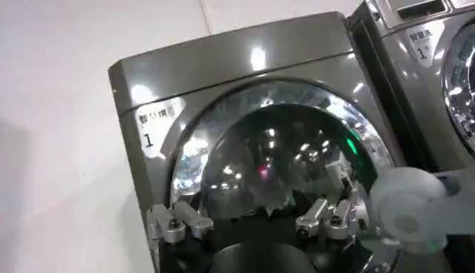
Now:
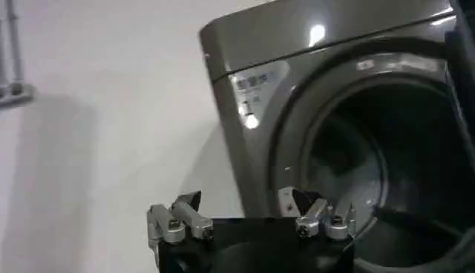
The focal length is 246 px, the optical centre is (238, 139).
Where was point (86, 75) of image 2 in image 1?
[21, 97]
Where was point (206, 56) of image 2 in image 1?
[114, 92]
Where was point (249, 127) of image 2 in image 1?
[149, 158]
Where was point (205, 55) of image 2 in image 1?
[113, 91]
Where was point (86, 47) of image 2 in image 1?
[22, 68]
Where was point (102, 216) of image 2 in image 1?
[35, 242]
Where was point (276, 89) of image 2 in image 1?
[174, 123]
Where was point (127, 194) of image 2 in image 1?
[63, 218]
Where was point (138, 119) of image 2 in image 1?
[77, 141]
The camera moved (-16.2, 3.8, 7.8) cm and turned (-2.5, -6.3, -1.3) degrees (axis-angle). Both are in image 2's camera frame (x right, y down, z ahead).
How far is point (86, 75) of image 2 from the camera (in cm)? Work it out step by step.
In image 1: (21, 97)
Lens distortion: small
Corrected for the turn = (21, 97) rotated by (2.5, 6.3, 1.3) degrees = (64, 86)
Shift in x = 64 − 86 = -22 px
Pixels from centre = 64 − 238 = -174 px
Depth = (focal length × move right − pixels from centre × move ahead) / shift = (246 × (-16.2) − (-174) × 7.8) / (-22) = (-3985.2 − (-1357.2)) / (-22) = -2628 / (-22) = 119.5 cm
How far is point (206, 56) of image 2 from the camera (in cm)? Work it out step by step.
In image 1: (114, 92)
Lens distortion: small
Corrected for the turn = (114, 92) rotated by (2.5, 6.3, 1.3) degrees = (146, 81)
Shift in x = 146 − 206 = -60 px
Pixels from centre = 146 − 238 = -92 px
Depth = (focal length × move right − pixels from centre × move ahead) / shift = (246 × (-16.2) − (-92) × 7.8) / (-60) = (-3985.2 − (-717.6)) / (-60) = -3267.6 / (-60) = 54.5 cm
